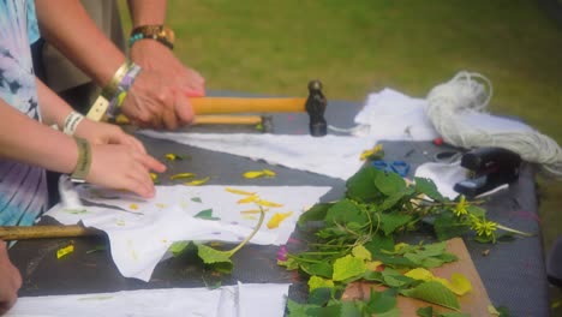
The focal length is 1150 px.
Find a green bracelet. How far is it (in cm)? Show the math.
Pixel: (82, 161)
Endpoints: (79, 181), (84, 139)
Size in pixels = sqrt((84 - 79)^2 + (181 - 139)^2) = 42 px
Physical size: about 5.6 cm
Depth = focal length * physical size / size in pixels = 1150 * 5.6 / 42 = 153.3 cm
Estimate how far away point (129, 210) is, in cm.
152.2
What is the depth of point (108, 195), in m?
1.563
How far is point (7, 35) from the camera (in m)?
1.473
